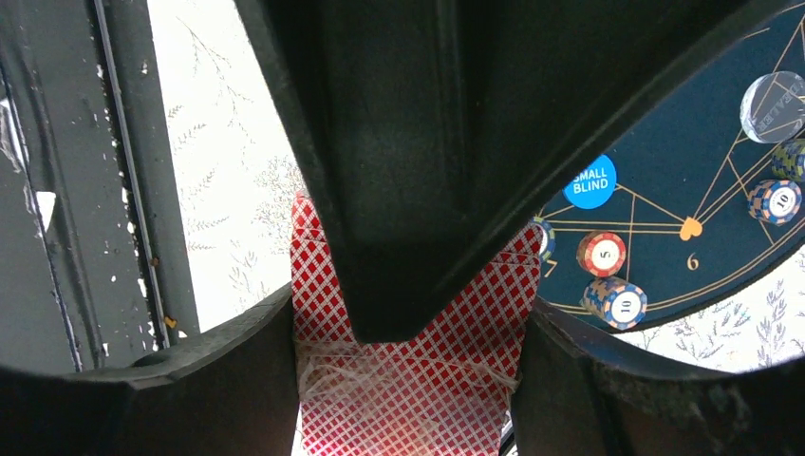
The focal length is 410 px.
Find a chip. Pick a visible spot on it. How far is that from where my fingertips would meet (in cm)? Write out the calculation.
Where the fingertips would meet: at (404, 283), depth ≈ 14.9 cm
Chip: at (602, 247), depth ≈ 36.4 cm
Forward = object depth - fingertip depth = 36.4 - 14.9 = 21.5 cm
Right of the fingertips ≈ 17.5 cm
Down from the fingertips ≈ -0.5 cm
Straight-line distance = √(forward² + right² + down²) = √(21.5² + 17.5² + (-0.5)²) = 27.7 cm
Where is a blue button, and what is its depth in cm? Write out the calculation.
Position in the image: (588, 192)
Edge pixels: (575, 205), (614, 166)
Span in pixels = √((614 - 575)² + (205 - 166)²) = 55 px
Actual span ≈ 4.9 cm
Depth = focal length × actual span / span in pixels = 410 × 4.9 / 55 = 36.5 cm
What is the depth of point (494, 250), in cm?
7.2
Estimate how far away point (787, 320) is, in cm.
43.3
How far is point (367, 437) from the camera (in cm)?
12.6
